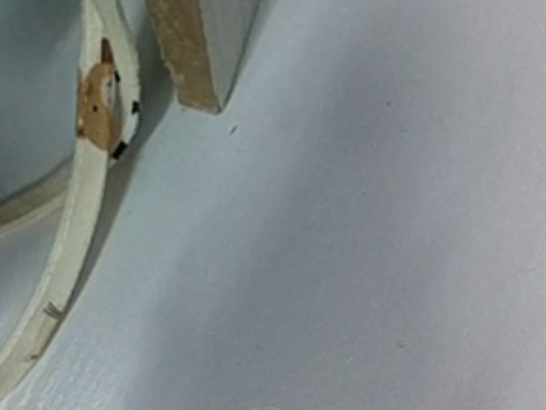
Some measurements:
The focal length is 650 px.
- Give the depth of pixel (330, 168) relative to the camera.
- 19.3 cm, roughly.
- Compute the depth of pixel (290, 224) in camera coordinates.
- The camera is 18.9 cm from pixel (290, 224).
- what depth is pixel (34, 266) at
- Somewhere near 18.4 cm.
